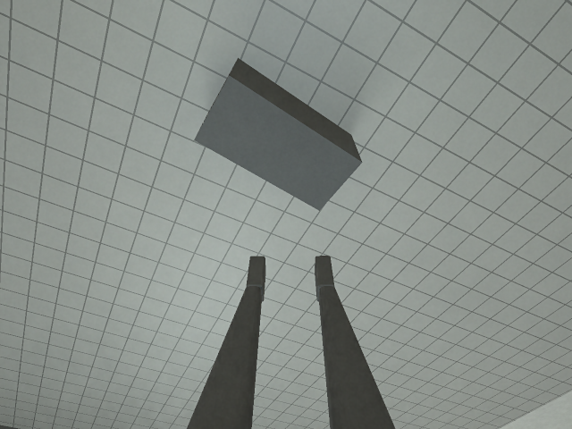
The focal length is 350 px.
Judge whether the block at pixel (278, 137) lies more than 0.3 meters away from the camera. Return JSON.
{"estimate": false}
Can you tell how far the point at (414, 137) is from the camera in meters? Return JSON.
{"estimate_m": 0.196}
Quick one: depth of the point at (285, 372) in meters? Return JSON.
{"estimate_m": 0.337}
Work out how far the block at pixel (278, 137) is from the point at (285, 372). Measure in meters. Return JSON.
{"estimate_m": 0.259}
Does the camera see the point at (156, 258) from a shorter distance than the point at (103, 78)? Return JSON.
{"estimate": false}
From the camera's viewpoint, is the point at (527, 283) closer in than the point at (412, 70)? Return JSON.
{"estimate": false}
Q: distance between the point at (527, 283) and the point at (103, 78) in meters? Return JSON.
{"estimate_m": 0.317}
